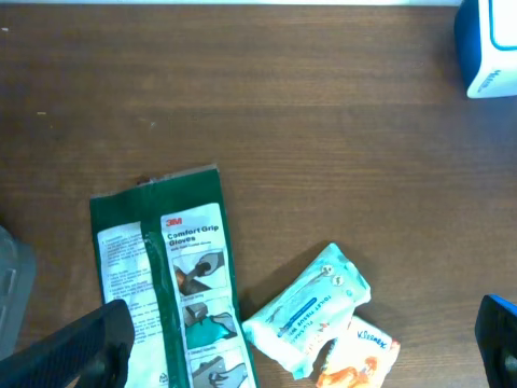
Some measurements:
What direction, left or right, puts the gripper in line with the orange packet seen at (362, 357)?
right
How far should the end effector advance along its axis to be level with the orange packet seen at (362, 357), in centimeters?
15.4
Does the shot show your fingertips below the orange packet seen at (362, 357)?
no
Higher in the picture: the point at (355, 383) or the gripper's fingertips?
the gripper's fingertips
